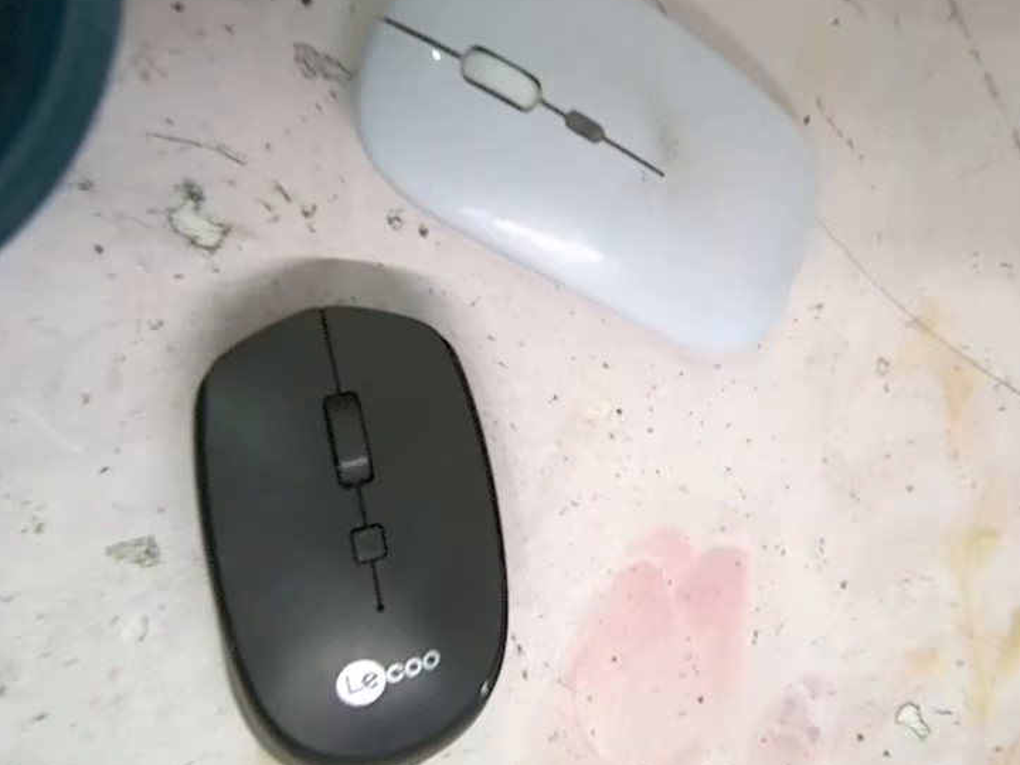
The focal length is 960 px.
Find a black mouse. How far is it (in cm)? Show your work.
Position in the image: (342, 452)
Endpoints: (210, 564), (498, 516)
Size in pixels = √((498 - 210)² + (564 - 516)²) = 292 px
Real size ≈ 5.7 cm
Distance from the camera = focal length · real size / size in pixels = 960 · 5.7 / 292 = 18.7 cm
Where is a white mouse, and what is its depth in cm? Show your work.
Position in the image: (558, 121)
Endpoints: (381, 23), (803, 247)
Size in pixels = √((803 - 381)² + (247 - 23)²) = 478 px
Real size ≈ 10.3 cm
Distance from the camera = focal length · real size / size in pixels = 960 · 10.3 / 478 = 20.7 cm
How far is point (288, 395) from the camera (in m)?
0.19
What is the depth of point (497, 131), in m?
0.19
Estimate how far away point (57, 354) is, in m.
0.18
